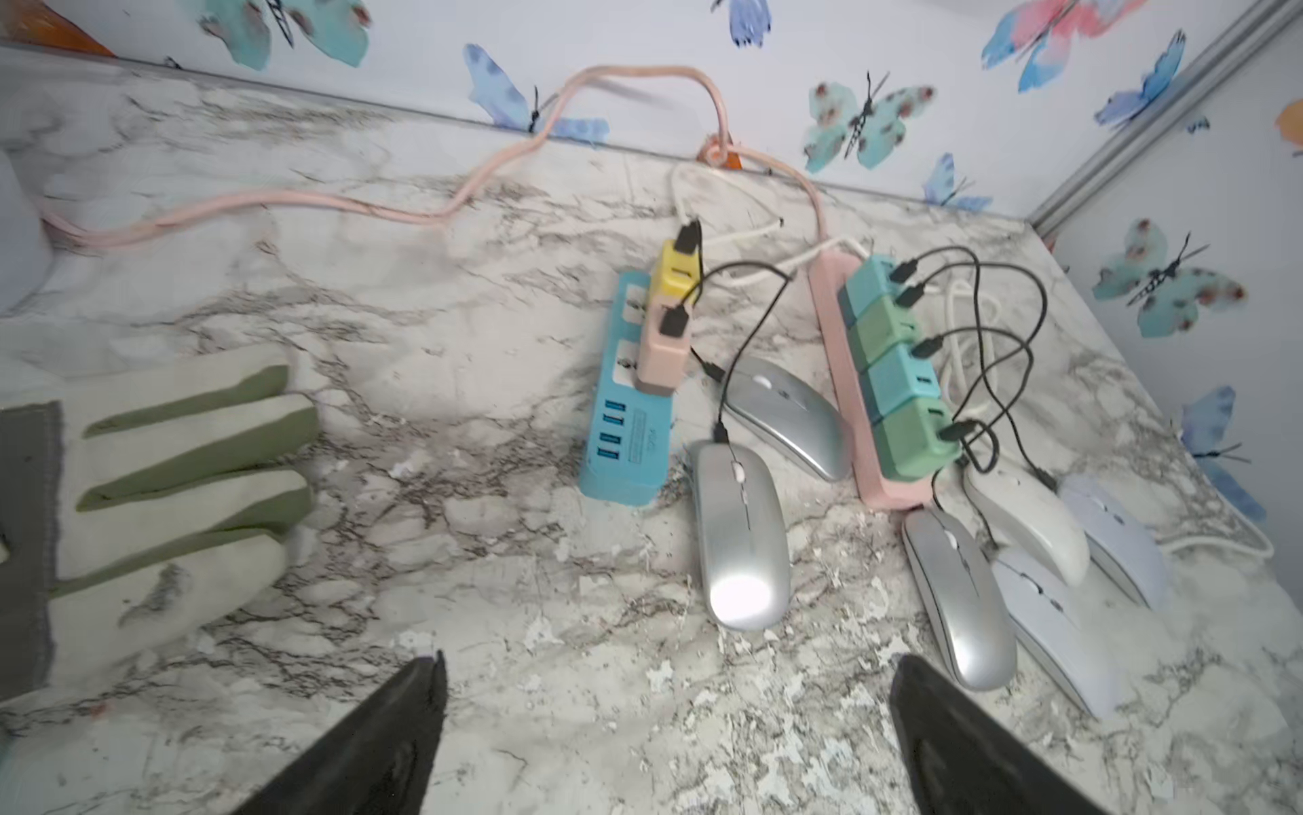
Input: Which is further off, the blue power strip at pixel (626, 451) or the wireless mouse at pixel (784, 411)?
A) the blue power strip
B) the wireless mouse
Output: B
Input: How long is the wireless mouse at pixel (784, 411), measured along its longest visible side?
A) 10.8 centimetres
B) 21.3 centimetres
C) 42.3 centimetres
Output: A
